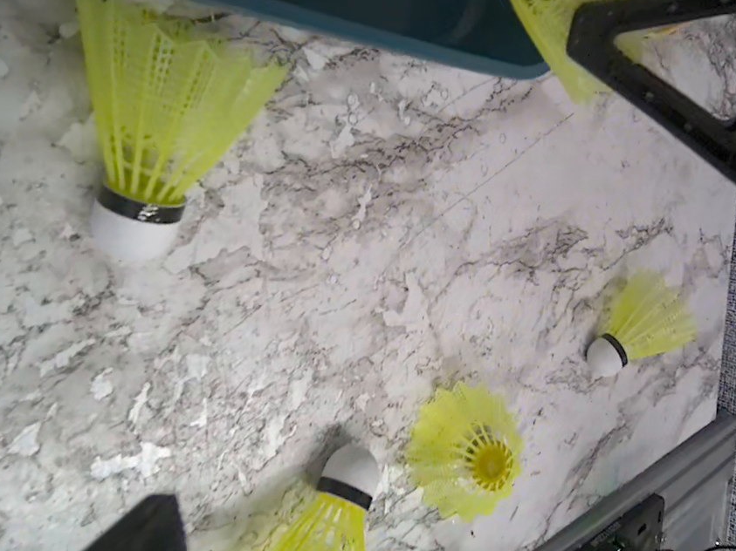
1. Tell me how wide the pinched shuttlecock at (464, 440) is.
6.7 cm
